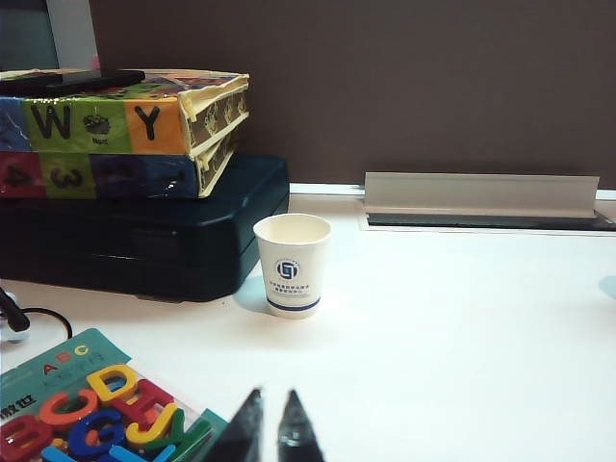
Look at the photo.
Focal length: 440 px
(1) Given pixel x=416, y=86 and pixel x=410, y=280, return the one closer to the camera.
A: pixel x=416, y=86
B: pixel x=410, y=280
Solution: B
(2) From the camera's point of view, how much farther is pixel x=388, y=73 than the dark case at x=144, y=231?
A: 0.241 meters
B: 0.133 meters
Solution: A
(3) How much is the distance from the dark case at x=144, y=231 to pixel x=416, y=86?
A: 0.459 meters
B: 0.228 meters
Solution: A
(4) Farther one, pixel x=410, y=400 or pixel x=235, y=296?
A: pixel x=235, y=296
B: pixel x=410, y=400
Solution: A
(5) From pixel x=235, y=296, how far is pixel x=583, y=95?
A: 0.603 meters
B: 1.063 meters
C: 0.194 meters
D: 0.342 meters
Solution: A
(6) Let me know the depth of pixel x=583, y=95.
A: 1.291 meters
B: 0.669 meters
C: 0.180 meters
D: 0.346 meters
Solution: B
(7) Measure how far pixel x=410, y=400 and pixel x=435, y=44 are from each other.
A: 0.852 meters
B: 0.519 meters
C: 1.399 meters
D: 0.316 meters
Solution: B
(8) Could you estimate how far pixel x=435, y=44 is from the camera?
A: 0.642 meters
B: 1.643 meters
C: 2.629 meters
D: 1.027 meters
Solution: A
